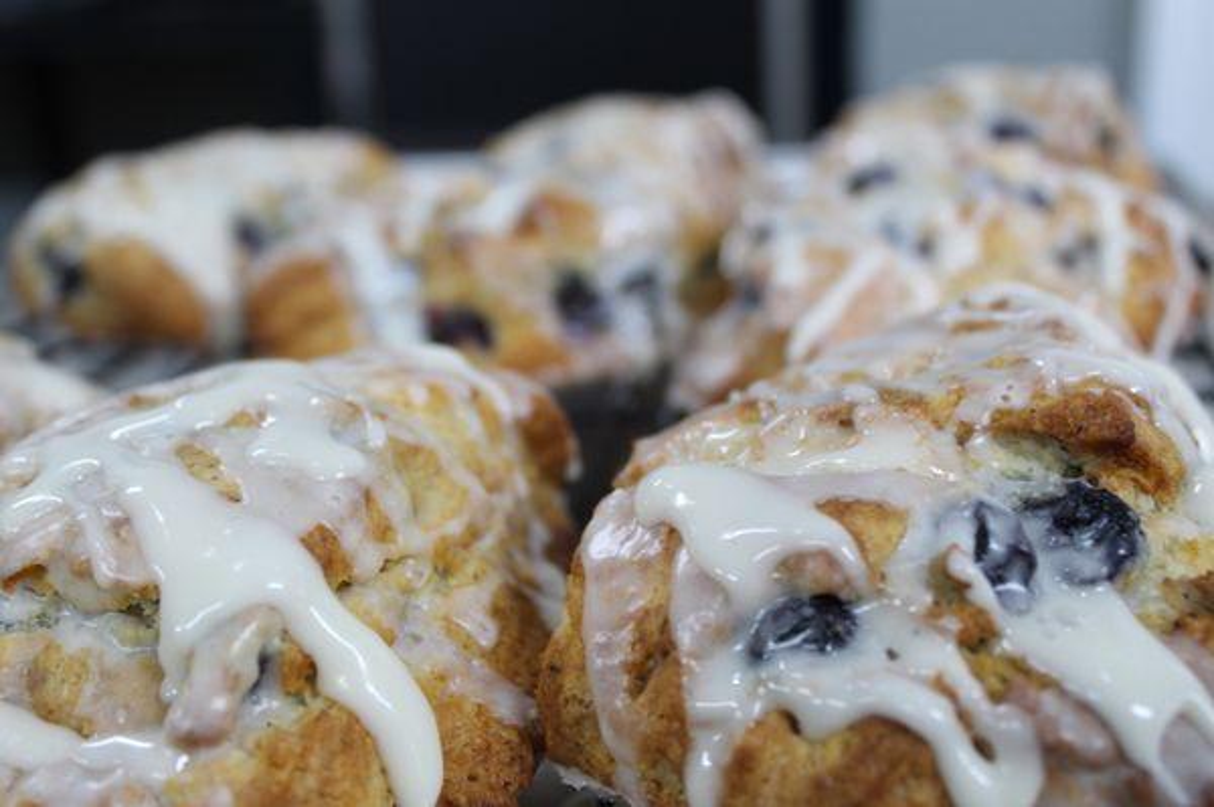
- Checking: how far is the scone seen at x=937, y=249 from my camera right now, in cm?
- 35.5 centimeters or so.
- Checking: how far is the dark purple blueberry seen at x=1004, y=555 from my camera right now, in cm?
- 23.2 centimeters or so.
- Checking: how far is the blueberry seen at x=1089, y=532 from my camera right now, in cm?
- 23.5 centimeters or so.
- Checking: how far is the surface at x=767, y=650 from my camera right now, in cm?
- 23.1 centimeters or so.
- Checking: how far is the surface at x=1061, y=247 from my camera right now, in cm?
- 35.4 centimeters or so.
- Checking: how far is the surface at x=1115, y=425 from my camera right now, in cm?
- 24.1 centimeters or so.
